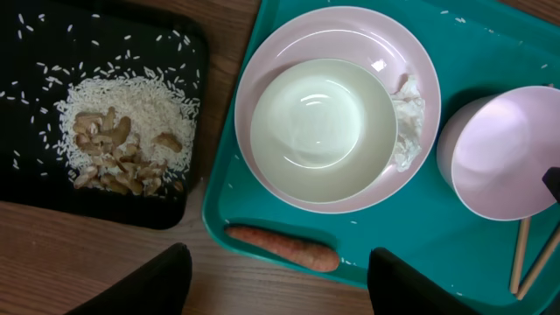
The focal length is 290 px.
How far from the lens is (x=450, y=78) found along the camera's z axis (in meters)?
0.269

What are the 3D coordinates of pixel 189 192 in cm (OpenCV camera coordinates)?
(-9.4, 3.5, 29.3)

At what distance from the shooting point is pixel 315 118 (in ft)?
0.890

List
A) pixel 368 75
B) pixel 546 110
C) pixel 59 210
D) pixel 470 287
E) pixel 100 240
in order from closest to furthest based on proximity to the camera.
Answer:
pixel 368 75, pixel 546 110, pixel 59 210, pixel 100 240, pixel 470 287

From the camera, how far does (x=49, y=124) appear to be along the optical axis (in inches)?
10.70

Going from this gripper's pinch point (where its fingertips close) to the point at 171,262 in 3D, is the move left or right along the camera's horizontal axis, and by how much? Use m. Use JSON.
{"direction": "left", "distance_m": 0.030}

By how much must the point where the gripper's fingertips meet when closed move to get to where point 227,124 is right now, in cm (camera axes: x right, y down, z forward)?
(-4.9, -6.5, 16.8)

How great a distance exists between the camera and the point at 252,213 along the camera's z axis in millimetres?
303

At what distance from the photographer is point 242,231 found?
298 mm

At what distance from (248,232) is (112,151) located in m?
0.152

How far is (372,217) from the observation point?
12.10 inches

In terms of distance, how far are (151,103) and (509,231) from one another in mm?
403

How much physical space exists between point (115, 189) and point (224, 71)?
163 millimetres

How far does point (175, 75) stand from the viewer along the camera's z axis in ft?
0.865

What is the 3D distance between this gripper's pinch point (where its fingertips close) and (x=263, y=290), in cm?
26.7

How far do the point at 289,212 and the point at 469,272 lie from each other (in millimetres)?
227

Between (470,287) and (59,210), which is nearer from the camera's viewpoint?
(59,210)

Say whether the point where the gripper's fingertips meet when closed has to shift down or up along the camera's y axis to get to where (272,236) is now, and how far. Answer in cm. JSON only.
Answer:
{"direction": "down", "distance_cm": 4.8}

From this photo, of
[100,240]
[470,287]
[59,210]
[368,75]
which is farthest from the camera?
[470,287]

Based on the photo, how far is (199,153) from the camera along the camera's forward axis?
285mm

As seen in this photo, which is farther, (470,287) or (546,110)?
(470,287)

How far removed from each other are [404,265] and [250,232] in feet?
0.770

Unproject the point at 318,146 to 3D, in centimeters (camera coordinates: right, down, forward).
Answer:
(3.7, -1.1, 27.9)

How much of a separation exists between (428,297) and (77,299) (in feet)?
1.330

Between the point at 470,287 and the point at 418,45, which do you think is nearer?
the point at 418,45

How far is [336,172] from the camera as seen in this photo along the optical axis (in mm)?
280

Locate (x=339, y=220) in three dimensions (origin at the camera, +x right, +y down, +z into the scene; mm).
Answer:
(64, 67, 307)
